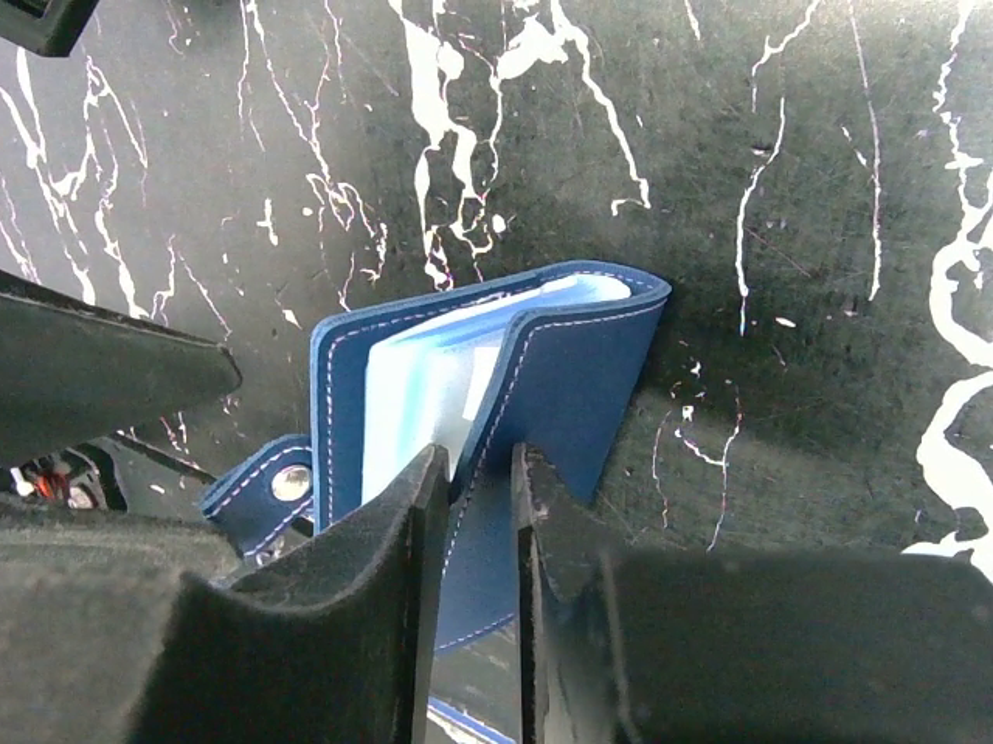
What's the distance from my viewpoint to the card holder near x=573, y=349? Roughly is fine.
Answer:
Around 143 millimeters.
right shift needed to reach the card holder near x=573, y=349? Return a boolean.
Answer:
True
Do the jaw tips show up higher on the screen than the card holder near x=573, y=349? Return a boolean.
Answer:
False.
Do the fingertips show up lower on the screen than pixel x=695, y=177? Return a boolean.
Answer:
True.
